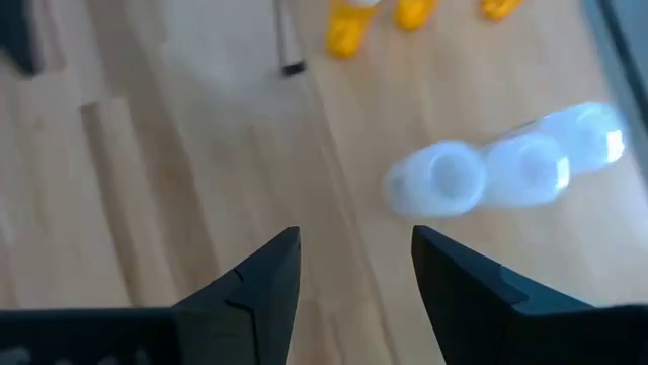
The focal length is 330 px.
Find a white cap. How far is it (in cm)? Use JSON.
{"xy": [585, 126], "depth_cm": 14.9}
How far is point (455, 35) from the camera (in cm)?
21.4
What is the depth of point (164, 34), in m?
0.336
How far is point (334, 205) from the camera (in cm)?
34.0
